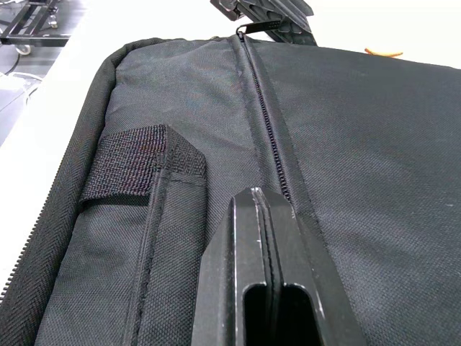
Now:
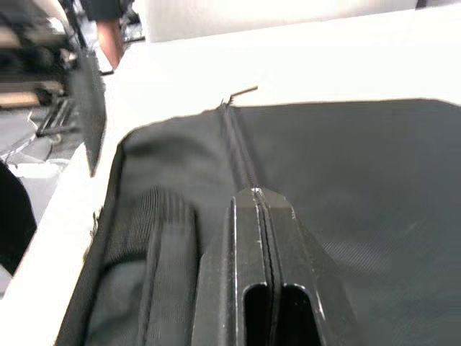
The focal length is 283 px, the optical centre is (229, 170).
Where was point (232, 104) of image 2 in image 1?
[248, 34]
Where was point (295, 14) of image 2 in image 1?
out of view
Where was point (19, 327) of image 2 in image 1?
out of view
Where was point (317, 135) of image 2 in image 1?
[346, 91]
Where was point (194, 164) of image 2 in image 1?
[201, 100]
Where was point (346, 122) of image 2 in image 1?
[378, 82]
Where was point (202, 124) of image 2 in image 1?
[212, 54]
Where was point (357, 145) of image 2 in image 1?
[390, 110]
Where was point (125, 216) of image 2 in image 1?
[114, 151]
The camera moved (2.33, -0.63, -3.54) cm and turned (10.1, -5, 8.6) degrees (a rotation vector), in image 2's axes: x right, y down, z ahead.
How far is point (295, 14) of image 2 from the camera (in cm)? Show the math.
Same point in image 1: out of view, so can't triangulate
Depth by eye: about 59.9 cm
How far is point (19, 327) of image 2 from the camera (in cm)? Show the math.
Same point in image 1: out of view, so can't triangulate
Depth by eye: about 14.6 cm
